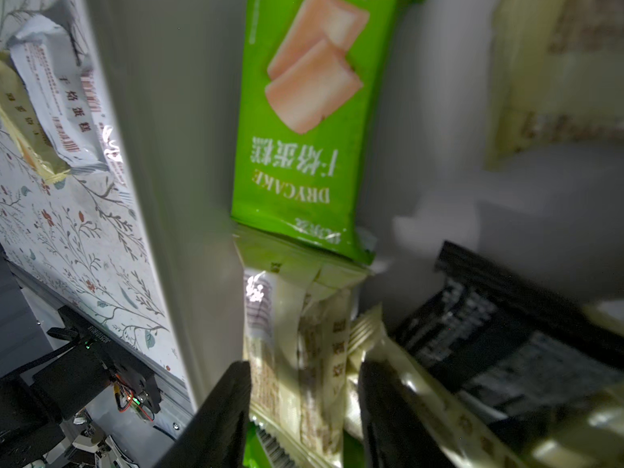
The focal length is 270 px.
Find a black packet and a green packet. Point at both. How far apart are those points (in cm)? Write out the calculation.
Black packet: at (505, 341), depth ~ 7.1 cm
Green packet: at (317, 38), depth ~ 6.8 cm
Gap in the image plane ~ 8.8 cm
Depth gap = 7.1 - 6.8 = 0.3 cm
Straight-line distance = sqrt(gap in the image plane**2 + depth gap**2) = sqrt(8.8**2 + 0.3**2) = 8.8 cm
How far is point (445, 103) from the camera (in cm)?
7.6
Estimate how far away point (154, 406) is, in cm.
31.5
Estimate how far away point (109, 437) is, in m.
0.60
